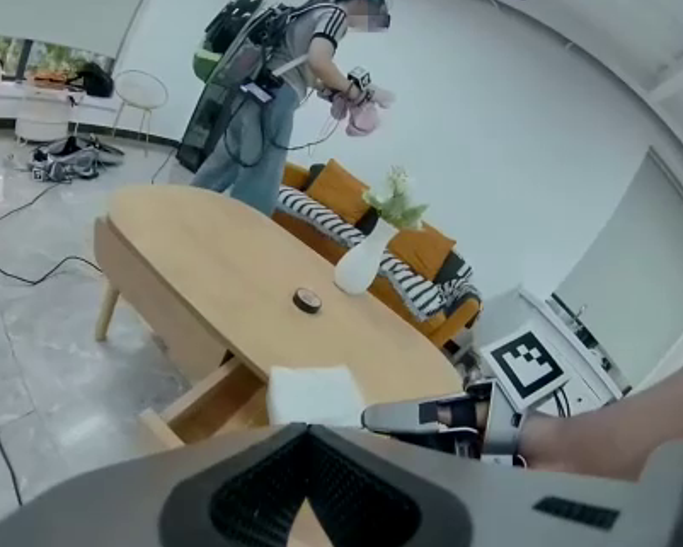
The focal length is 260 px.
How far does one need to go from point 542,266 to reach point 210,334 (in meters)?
2.32

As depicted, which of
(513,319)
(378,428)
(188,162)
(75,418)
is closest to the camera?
(378,428)

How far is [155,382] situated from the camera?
0.56 metres

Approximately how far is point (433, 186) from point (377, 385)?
1.95m

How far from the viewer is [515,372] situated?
0.635ft

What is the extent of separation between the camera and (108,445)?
36.3 centimetres

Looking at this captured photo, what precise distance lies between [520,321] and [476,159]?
48.58 inches

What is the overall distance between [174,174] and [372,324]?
2282 mm

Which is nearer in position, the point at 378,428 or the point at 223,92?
the point at 378,428

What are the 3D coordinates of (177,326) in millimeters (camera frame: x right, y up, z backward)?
(-256, -80, -349)

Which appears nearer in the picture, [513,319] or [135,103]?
[513,319]

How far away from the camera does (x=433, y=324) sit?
1.47 meters

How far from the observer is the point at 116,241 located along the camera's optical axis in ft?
1.18

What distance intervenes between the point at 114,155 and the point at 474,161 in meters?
2.70

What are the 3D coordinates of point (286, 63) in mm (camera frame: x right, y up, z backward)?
(-179, 805, -836)

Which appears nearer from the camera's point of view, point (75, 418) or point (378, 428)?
point (378, 428)

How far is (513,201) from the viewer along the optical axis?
183.4 cm

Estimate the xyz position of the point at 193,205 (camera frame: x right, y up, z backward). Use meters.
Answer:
(-0.370, 0.182, -0.584)

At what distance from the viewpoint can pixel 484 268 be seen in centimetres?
197.1

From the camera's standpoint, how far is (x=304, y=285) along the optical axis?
0.57 metres

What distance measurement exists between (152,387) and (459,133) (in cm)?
242.5

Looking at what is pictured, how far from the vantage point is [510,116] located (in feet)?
5.67

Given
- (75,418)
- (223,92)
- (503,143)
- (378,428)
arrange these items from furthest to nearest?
(223,92) → (503,143) → (75,418) → (378,428)
